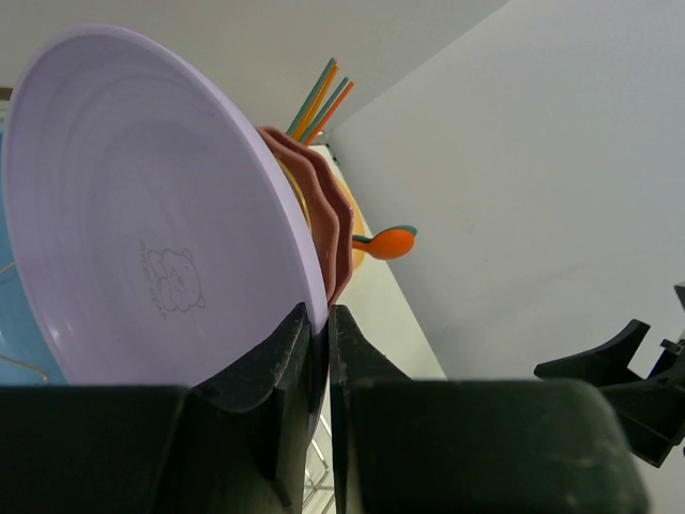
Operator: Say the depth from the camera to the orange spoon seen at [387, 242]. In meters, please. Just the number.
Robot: 0.394
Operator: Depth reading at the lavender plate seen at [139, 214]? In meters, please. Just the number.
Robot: 0.197
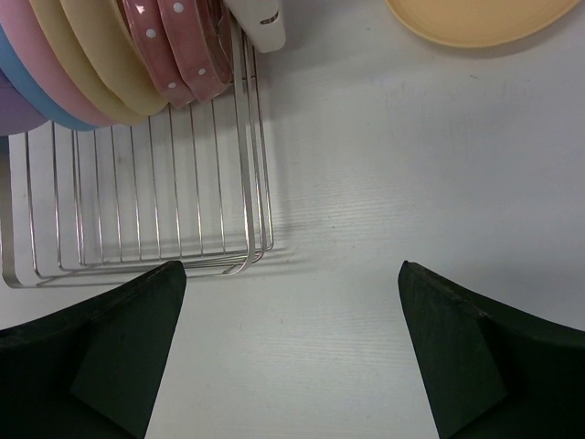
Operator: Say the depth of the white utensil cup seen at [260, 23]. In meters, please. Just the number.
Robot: 0.314
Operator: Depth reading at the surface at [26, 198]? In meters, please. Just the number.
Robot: 0.542
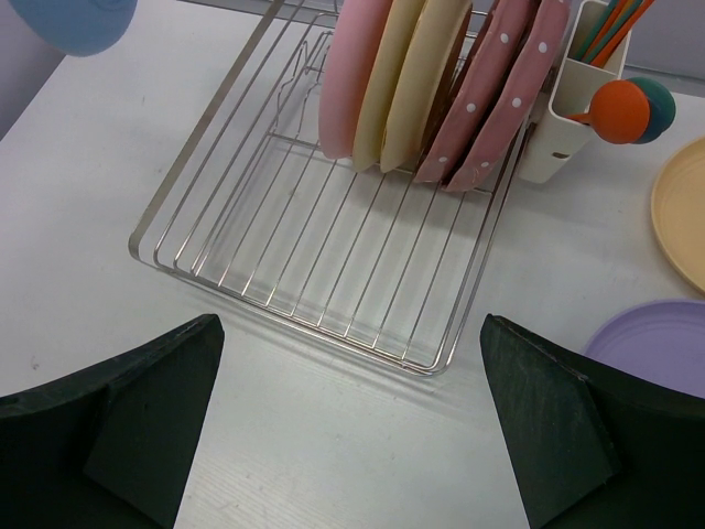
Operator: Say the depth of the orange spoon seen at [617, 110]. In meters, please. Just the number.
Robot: 0.271
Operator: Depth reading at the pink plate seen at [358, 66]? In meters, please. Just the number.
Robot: 0.335
